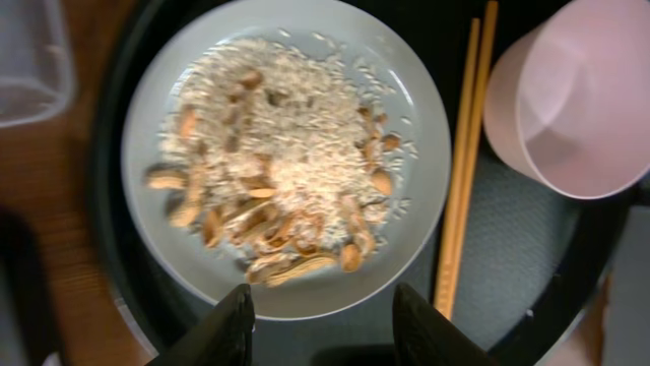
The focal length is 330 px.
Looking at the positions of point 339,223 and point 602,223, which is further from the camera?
point 602,223

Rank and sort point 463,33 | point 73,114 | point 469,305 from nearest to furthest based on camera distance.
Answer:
point 73,114, point 463,33, point 469,305

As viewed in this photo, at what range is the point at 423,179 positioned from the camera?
22.2 cm

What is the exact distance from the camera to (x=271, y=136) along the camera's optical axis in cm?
18.3

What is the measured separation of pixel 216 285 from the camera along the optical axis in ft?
0.652

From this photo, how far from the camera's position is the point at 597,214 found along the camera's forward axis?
26.4cm

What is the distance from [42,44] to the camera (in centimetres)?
17.2

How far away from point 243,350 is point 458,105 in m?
0.210

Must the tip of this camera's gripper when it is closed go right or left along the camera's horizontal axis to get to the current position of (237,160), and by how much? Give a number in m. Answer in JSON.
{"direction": "left", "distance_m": 0.047}

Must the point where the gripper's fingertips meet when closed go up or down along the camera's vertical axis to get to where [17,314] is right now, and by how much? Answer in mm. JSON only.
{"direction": "down", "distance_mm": 30}

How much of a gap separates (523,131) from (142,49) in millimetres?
253

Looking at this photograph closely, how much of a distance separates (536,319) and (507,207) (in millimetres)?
101

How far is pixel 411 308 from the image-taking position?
0.076 m

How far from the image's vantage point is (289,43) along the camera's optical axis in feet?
0.635

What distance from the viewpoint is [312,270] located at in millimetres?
217

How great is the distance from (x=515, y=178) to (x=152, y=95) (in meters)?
0.252

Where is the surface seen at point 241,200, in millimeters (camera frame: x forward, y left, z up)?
(189, 49, -10)

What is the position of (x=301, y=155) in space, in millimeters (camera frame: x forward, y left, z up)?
(188, 14, 16)

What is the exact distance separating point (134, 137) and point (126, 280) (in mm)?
80

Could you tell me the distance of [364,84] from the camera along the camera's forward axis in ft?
0.681

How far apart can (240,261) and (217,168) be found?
0.063 metres

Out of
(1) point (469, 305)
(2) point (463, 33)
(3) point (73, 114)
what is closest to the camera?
(3) point (73, 114)

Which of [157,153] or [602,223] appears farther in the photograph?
[602,223]

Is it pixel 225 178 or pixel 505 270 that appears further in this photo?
pixel 505 270

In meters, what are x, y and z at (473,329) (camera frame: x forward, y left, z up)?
(0.262, -0.118, -0.117)

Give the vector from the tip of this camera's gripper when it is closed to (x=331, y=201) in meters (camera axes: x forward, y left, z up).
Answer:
(0.112, -0.005, 0.022)

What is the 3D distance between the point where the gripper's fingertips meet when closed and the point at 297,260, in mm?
120
